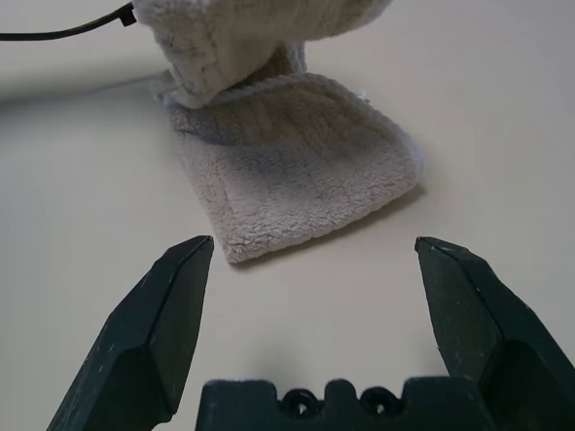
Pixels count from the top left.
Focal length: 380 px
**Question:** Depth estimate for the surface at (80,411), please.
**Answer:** The camera is 2.5 in from the surface at (80,411).

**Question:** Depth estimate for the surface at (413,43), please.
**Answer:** The camera is 15.7 in from the surface at (413,43).

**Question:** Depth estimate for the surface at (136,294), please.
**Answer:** The camera is 3.5 in from the surface at (136,294).

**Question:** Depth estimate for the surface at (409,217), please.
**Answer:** The camera is 9.0 in from the surface at (409,217).

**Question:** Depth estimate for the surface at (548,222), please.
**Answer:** The camera is 9.2 in from the surface at (548,222).

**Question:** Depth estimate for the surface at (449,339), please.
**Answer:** The camera is 3.9 in from the surface at (449,339).

